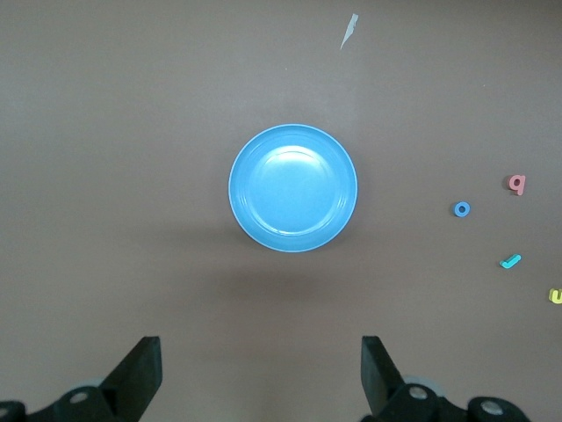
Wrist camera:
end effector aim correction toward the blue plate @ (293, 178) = right: 1.0 in, up: 3.4 in
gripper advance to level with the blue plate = 15.2 in
